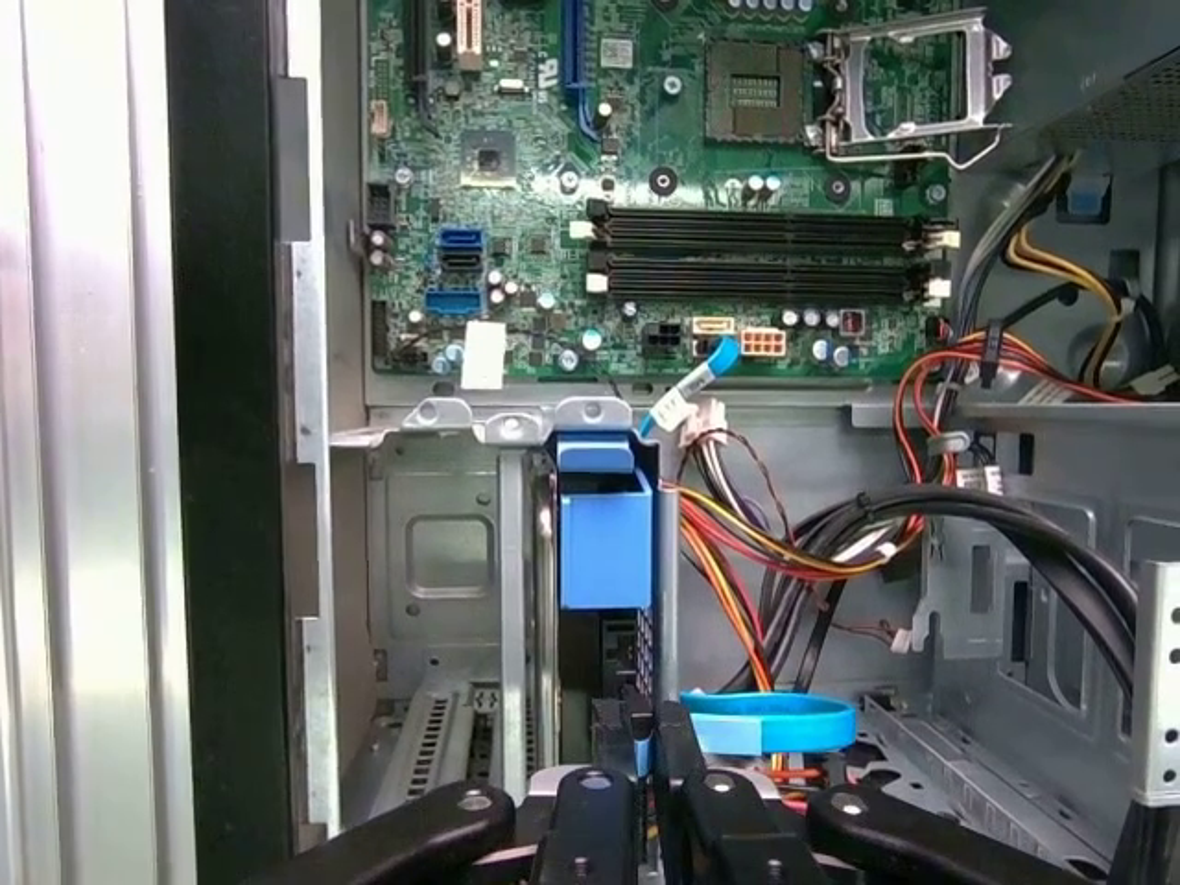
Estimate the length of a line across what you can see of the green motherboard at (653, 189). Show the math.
True span ≈ 24.2 cm
Edges: (369, 189), (946, 189)
Span in the image = 946 - 369 = 577 px
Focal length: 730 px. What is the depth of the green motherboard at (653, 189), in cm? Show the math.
Depth = focal length * true span / span in the image = 730 * 24.2 / 577 = 30.6 cm
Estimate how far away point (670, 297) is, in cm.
30.1
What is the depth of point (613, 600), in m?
0.17
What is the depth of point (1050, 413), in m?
0.25
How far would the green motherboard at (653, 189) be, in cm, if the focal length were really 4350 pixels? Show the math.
Depth = focal length * true span / span in the image = 4350 * 24.2 / 577 = 182.4 cm
